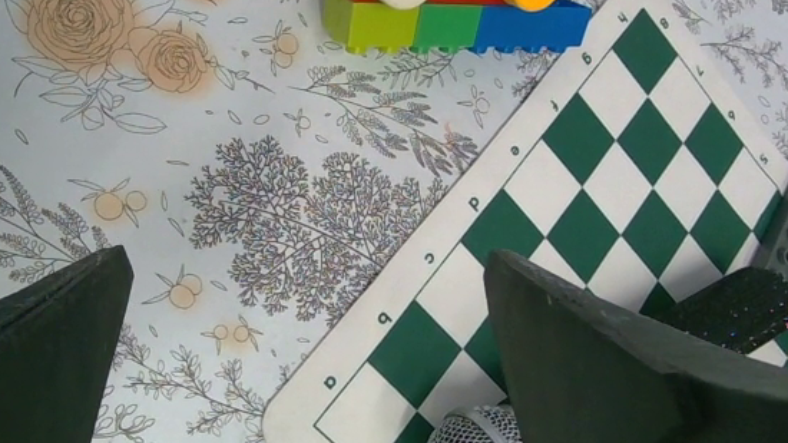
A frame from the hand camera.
[INFO] the chessboard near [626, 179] approach-axis distance ahead of gripper (m): 0.141
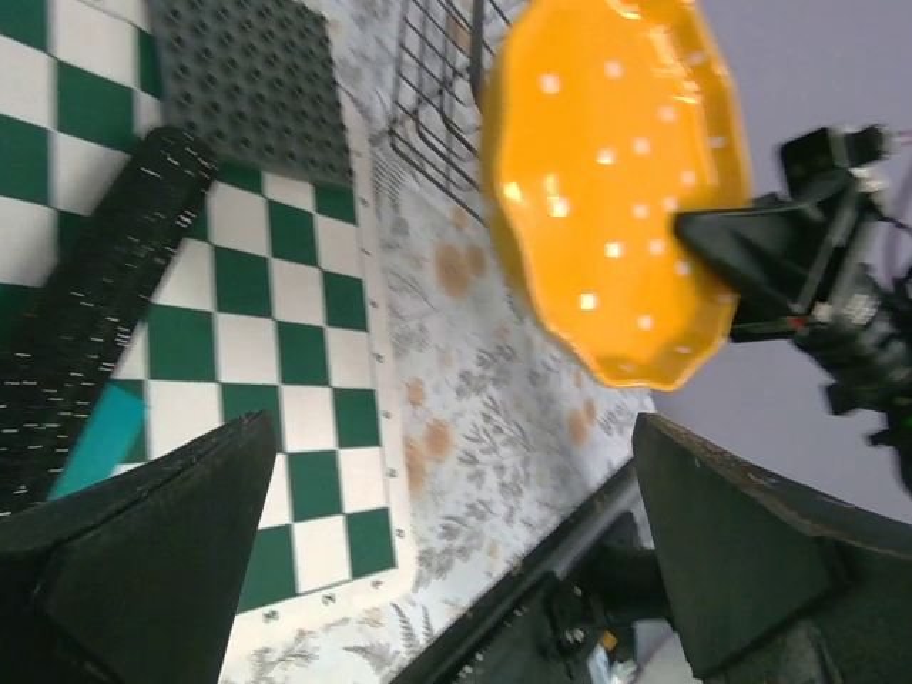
[INFO] the yellow dotted dish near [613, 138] approach-axis distance ahead of gripper (m): 0.174
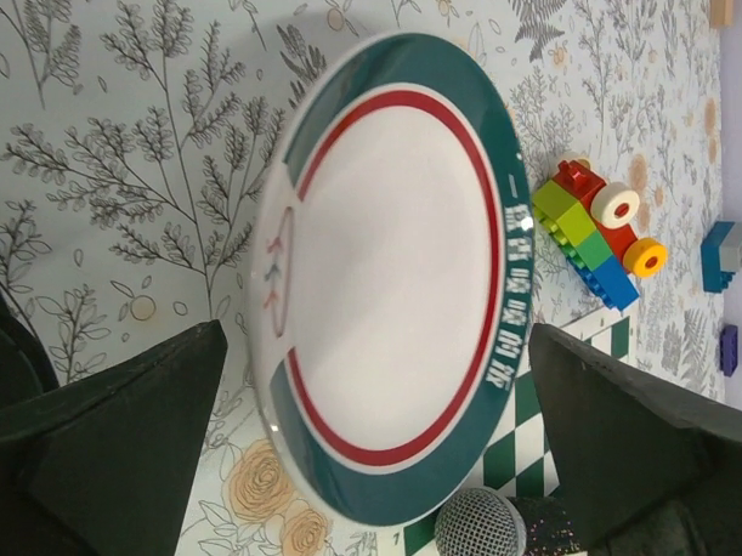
[INFO] the plate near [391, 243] approach-axis distance ahead of gripper (m): 0.081
